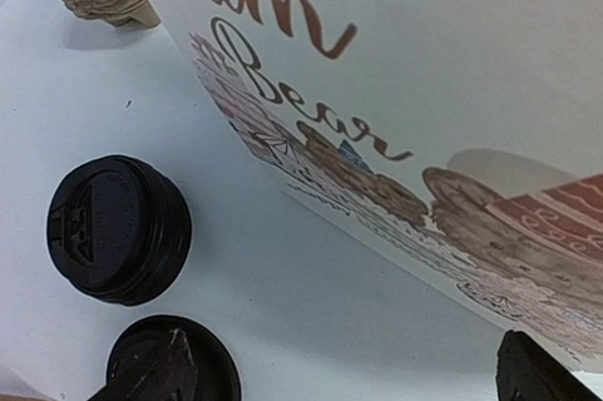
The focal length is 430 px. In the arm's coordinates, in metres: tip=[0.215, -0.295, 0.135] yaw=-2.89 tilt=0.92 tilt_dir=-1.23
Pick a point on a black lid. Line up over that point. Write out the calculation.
Black lid: at (119, 221)
Spot straight below the gripper: (378, 350)
Offset right in the picture ≈ -0.140 m
Offset up in the picture ≈ 0.062 m
Picture right, in the arm's axes = (cos(yaw), sin(yaw)) = (cos(-2.89), sin(-2.89)) = (-0.969, -0.249)
Picture up, in the arm's axes = (-sin(yaw), cos(yaw)) = (0.249, -0.969)
Move = offset right × picture right + offset up × picture up = -0.140 × (-0.969, -0.249) + 0.062 × (0.249, -0.969) = (0.151, -0.025) m
Goal = tip + move = (0.215, -0.295) + (0.151, -0.025) = (0.366, -0.320) m
Length of the move = √(0.151² + (-0.025)²) = 0.153 m
Lined up before moving (within 0.02 m)? 0.153 ≥ 0.02, so no
